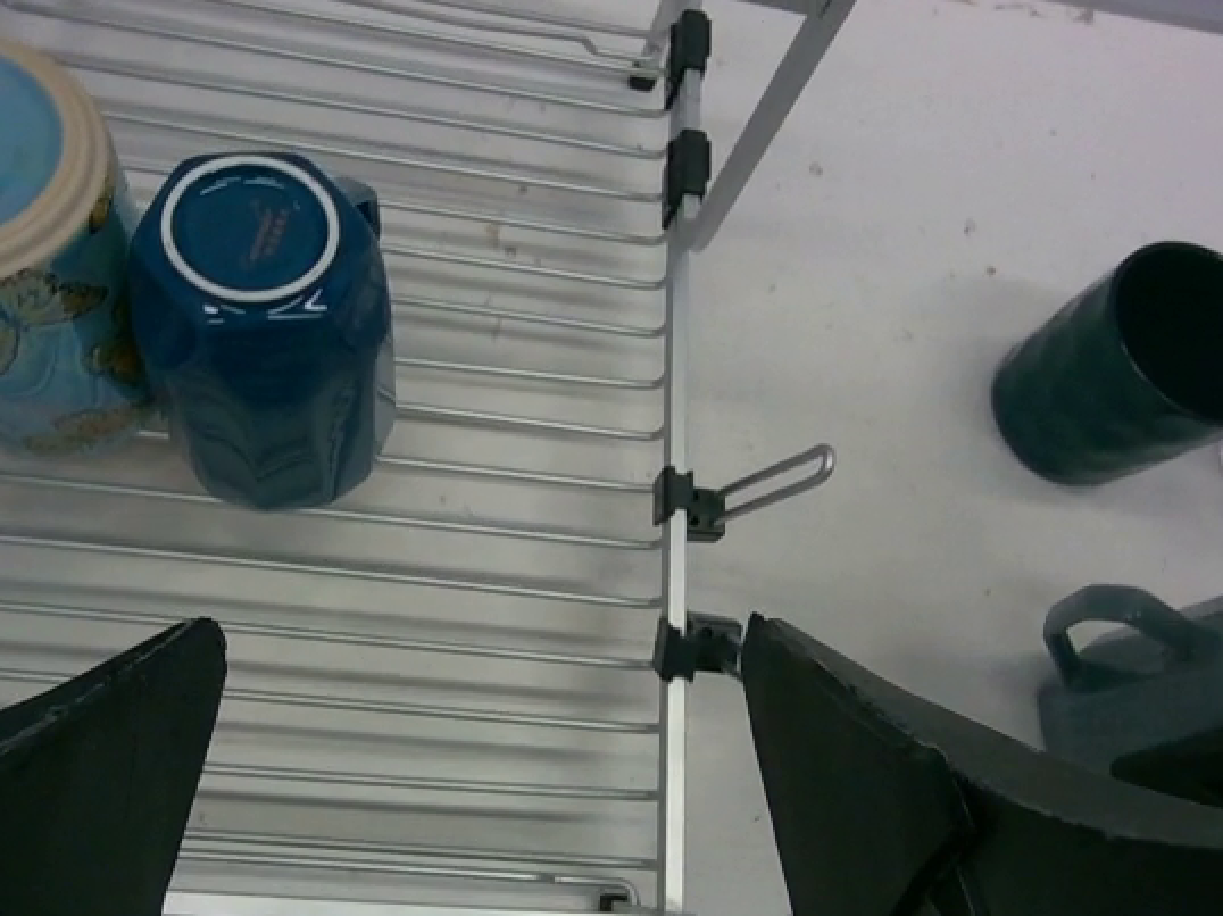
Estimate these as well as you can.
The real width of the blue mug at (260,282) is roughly 7.0 cm.
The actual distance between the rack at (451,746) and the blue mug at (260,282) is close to 19.9 cm.
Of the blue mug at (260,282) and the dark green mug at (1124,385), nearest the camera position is the blue mug.
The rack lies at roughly 35.5 cm from the camera.
